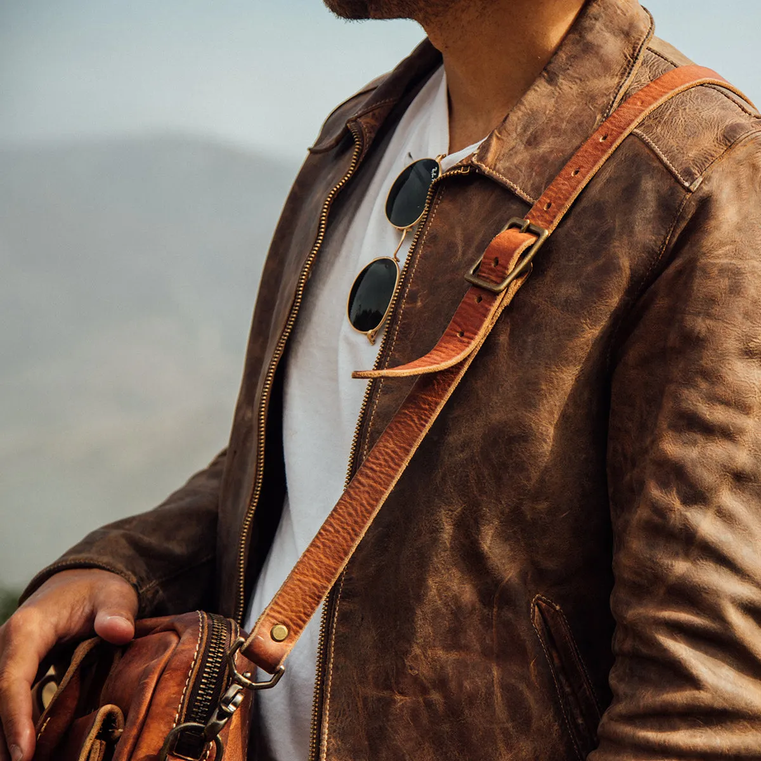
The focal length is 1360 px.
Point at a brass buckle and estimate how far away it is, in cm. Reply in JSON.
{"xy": [520, 262], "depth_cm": 81.0}
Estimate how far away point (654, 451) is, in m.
0.768
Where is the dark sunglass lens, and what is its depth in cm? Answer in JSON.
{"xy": [372, 293], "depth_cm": 92.0}
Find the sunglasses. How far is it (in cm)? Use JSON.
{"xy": [387, 267], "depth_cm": 91.8}
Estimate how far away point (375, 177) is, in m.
1.020
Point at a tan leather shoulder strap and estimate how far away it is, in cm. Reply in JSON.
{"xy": [442, 372], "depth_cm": 81.5}
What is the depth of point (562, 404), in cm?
81.2
